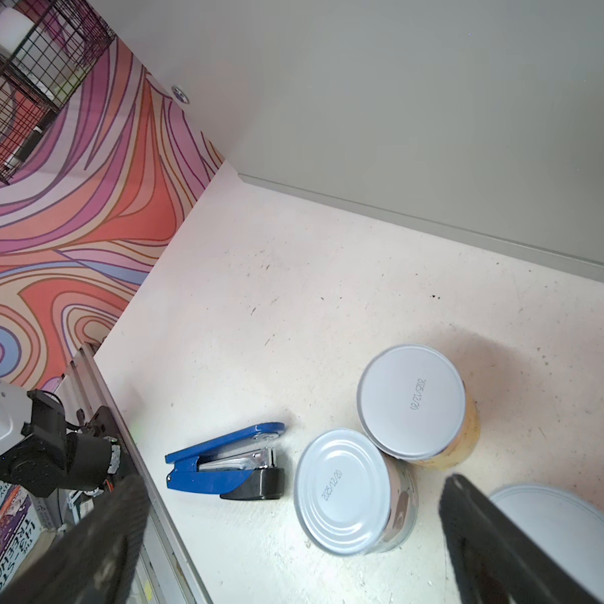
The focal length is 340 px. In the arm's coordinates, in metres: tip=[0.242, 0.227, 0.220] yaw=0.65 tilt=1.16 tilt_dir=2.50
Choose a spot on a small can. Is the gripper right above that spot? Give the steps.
Small can: pixel (354, 494)
Where the gripper would land: (445, 528)
Offset right in the picture ≈ -0.042 m
Offset up in the picture ≈ 0.018 m
Picture right, in the arm's axes = (cos(yaw), sin(yaw)) = (cos(0.65), sin(0.65)) = (0.796, 0.605)
Picture up, in the arm's axes = (-sin(yaw), cos(yaw)) = (-0.605, 0.796)
Move = offset right × picture right + offset up × picture up = -0.042 × (0.796, 0.605) + 0.018 × (-0.605, 0.796) = (-0.044, -0.011) m
New position = tip + move = (0.242, 0.227) + (-0.044, -0.011) = (0.198, 0.216) m
Length of the move = √((-0.044)² + (-0.011)²) = 0.045 m
Lined up (within 0.02 m)? 0.045 ≥ 0.02, so no
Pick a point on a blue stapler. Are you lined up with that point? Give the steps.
Blue stapler: pixel (223, 466)
Where the gripper would land: (445, 528)
Offset right in the picture ≈ -0.199 m
Offset up in the picture ≈ 0.056 m
Picture right, in the arm's axes = (cos(yaw), sin(yaw)) = (cos(0.65), sin(0.65)) = (0.796, 0.605)
Picture up, in the arm's axes = (-sin(yaw), cos(yaw)) = (-0.605, 0.796)
Move = offset right × picture right + offset up × picture up = -0.199 × (0.796, 0.605) + 0.056 × (-0.605, 0.796) = (-0.192, -0.076) m
New position = tip + move = (0.242, 0.227) + (-0.192, -0.076) = (0.050, 0.151) m
Length of the move = √((-0.192)² + (-0.076)²) = 0.206 m
Lined up (within 0.02 m)? 0.206 ≥ 0.02, so no
